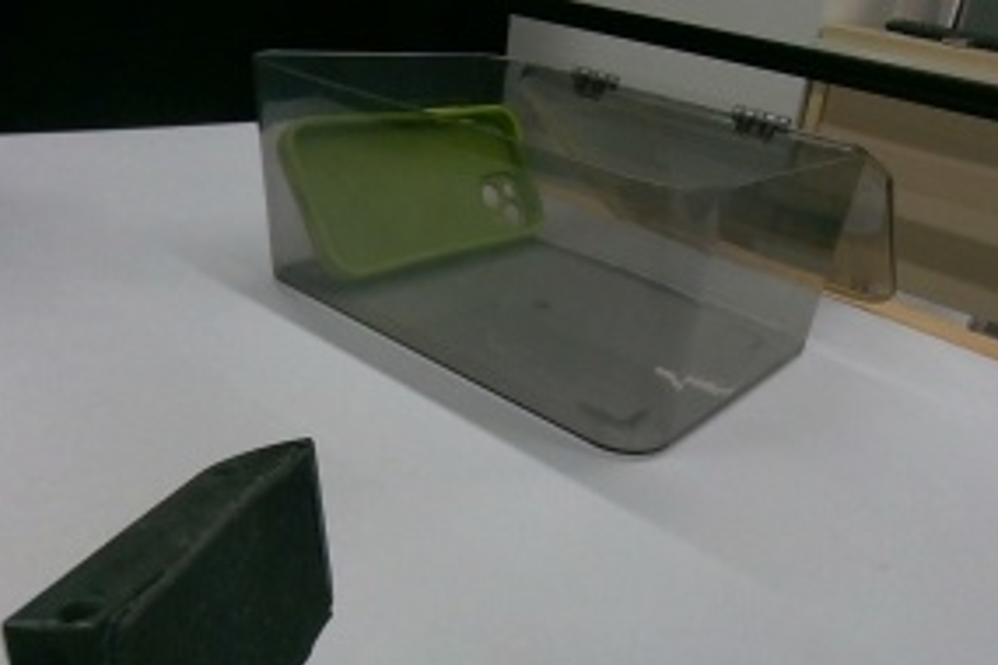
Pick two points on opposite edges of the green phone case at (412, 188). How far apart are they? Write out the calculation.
Actual size ≈ 5.6 cm
Edge pixels: (394, 112), (430, 262)
Size in the image = sqrt((430 - 394)^2 + (262 - 112)^2) = 154 px
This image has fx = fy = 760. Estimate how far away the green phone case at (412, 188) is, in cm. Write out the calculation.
Distance = focal length * actual size / size in the image = 760 * 5.6 / 154 = 27.6 cm
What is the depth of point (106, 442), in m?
0.240
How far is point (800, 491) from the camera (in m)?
0.277
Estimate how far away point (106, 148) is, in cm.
50.6
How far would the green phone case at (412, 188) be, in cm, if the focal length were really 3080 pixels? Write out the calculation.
Distance = focal length * actual size / size in the image = 3080 * 5.6 / 154 = 112.0 cm
